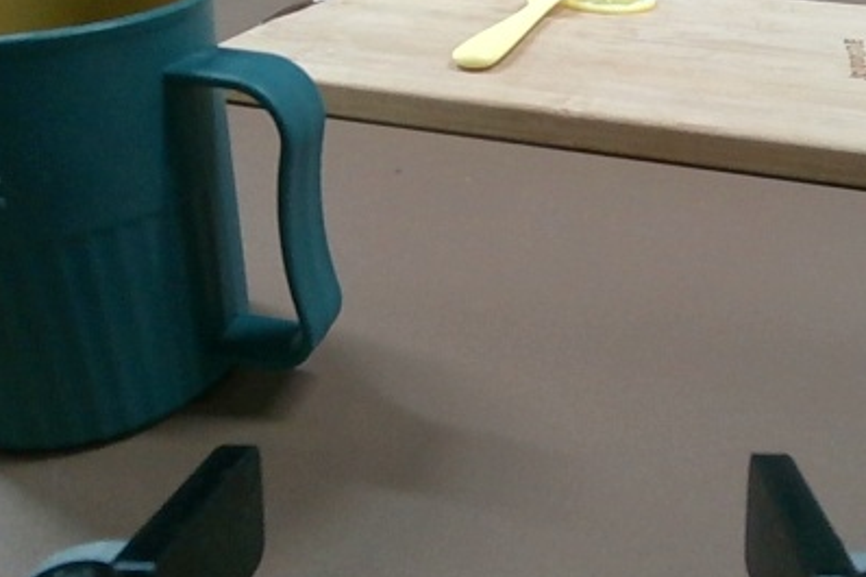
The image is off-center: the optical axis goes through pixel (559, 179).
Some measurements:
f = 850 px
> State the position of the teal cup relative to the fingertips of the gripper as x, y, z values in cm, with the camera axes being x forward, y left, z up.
(0.3, 9.1, 5.0)
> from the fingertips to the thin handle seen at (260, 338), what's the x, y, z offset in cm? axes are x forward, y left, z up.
(3.9, 6.2, 2.4)
